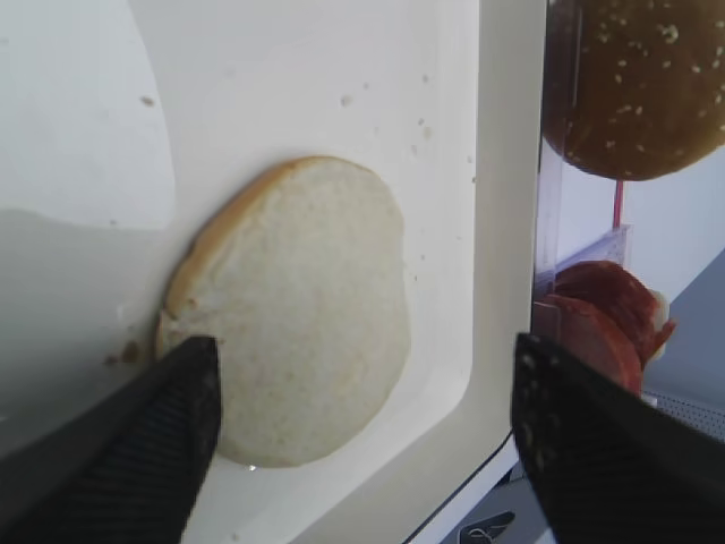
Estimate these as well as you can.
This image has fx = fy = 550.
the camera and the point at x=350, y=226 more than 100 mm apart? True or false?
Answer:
True.
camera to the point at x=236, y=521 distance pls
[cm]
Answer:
About 16.6 cm.
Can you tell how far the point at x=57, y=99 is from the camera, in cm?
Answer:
About 11.2 cm.
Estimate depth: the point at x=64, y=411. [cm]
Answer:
About 12.3 cm.
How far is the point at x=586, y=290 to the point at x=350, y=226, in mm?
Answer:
About 155 mm.
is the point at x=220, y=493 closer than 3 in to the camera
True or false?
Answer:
False.
